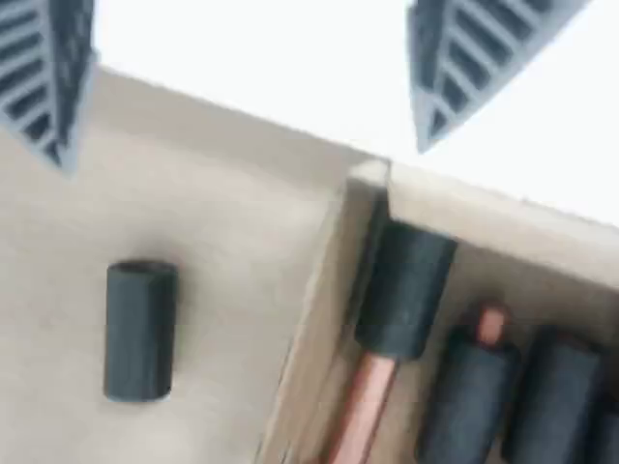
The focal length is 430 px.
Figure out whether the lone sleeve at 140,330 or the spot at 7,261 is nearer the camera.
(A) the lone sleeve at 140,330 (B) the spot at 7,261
A
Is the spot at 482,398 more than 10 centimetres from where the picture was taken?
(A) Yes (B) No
A
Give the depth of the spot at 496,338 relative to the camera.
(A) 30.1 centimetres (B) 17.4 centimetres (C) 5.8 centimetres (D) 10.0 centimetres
B
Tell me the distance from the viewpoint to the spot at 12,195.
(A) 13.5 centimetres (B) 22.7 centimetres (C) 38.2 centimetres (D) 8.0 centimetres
B
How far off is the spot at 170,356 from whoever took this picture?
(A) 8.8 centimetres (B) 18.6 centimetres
B
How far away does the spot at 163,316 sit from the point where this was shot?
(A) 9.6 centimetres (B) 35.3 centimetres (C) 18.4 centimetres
C
